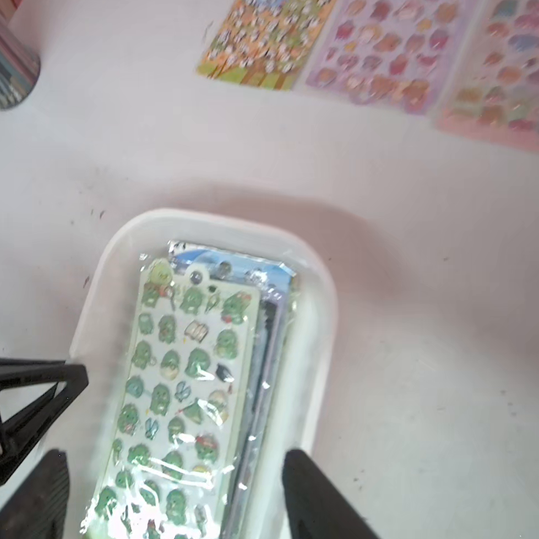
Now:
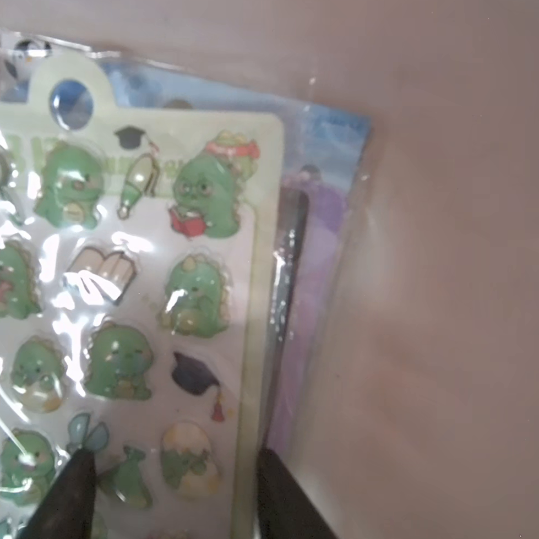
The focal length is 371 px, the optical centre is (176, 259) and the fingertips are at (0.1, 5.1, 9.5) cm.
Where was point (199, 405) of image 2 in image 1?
[224, 384]
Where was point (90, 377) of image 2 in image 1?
[187, 368]
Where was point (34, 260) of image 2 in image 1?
[176, 323]
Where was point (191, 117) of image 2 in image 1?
[230, 285]
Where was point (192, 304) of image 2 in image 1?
[225, 346]
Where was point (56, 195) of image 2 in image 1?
[187, 303]
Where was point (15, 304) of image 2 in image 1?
[168, 338]
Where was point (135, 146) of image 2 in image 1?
[213, 291]
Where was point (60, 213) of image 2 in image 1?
[187, 309]
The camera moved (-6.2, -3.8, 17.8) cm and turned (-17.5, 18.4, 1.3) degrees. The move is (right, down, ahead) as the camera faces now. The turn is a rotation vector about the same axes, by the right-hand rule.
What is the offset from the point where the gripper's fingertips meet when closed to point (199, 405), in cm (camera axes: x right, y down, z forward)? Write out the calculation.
In image 1: (224, 384)
Lens distortion: small, but non-square pixels can throw off triangulation
Depth by eye ≈ 9.8 cm
Right of the camera ≈ 0.6 cm
Down from the camera ≈ 3.6 cm
From the fingertips = (right, down, depth) - fingertips = (0.6, 3.6, 9.8) - (0.1, 5.1, 9.5) = (0.5, -1.5, 0.3) cm
Between the fingers? maybe
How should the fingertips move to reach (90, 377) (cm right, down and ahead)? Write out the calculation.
In image 1: (187, 368)
Lens distortion: small
Corrected for the turn = (187, 368) rotated by (17.5, -18.4, -1.3) degrees = (67, 254)
Disparity in y = 254 - 377 = -123 px
Pixels from centre = 254 - 259 = -5 px
Depth = (focal length · move down - pixels from centre · move ahead) / disparity = (371 · (-3.8) - (-5) · 17.8) / (-123) = (-1409.8 - (-89)) / (-123) = -1320.8 / (-123) = 10.7 cm
Right of the camera ≈ -2.5 cm
Down from the camera ≈ 3.2 cm
From the fingertips = (right, down, depth) - fingertips = (-2.5, 3.2, 10.7) - (0.1, 5.1, 9.5) = (-2.6, -1.9, 1.2) cm
Between the fingers? no
